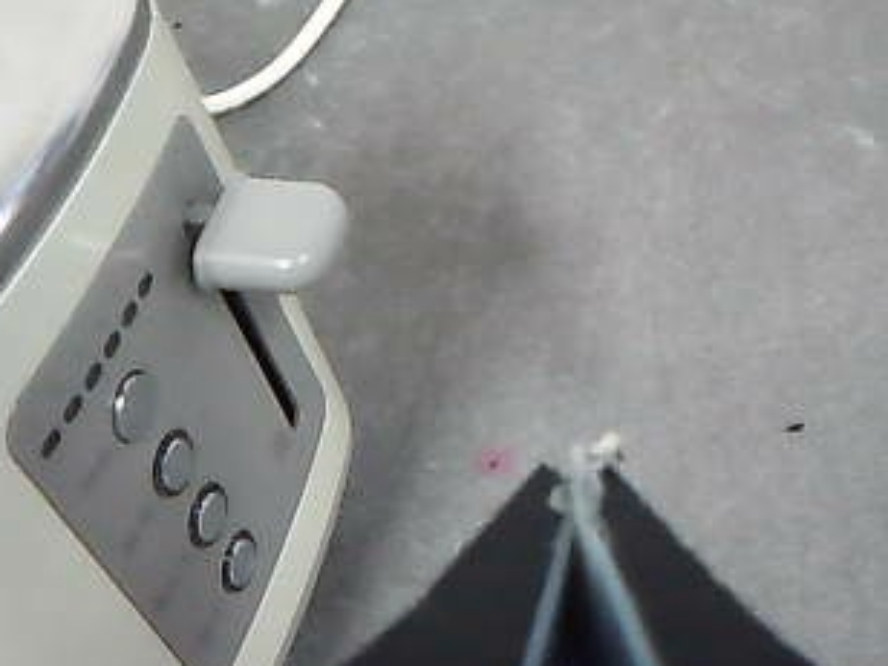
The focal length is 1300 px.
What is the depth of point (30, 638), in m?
0.243
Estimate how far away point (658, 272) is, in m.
0.424
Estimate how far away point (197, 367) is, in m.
0.279
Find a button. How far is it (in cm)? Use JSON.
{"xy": [134, 407], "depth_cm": 25.7}
